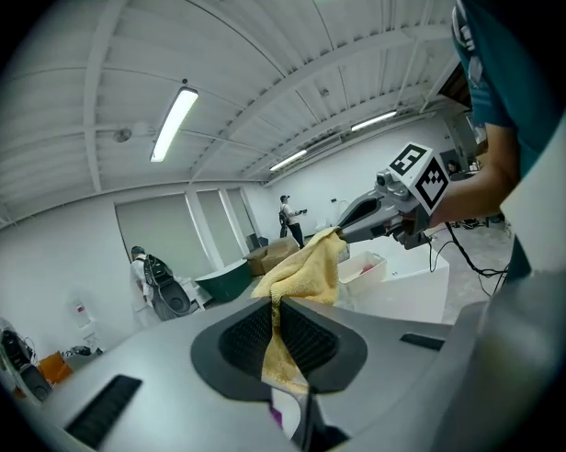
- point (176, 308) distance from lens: 136.2 cm.
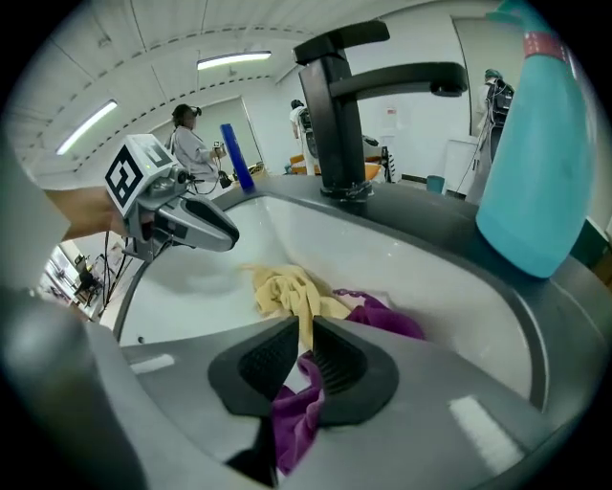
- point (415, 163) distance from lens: 185.8 cm.
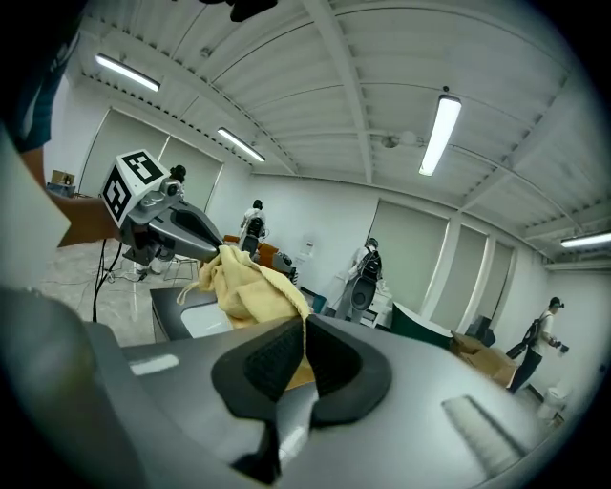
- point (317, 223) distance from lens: 348.7 cm.
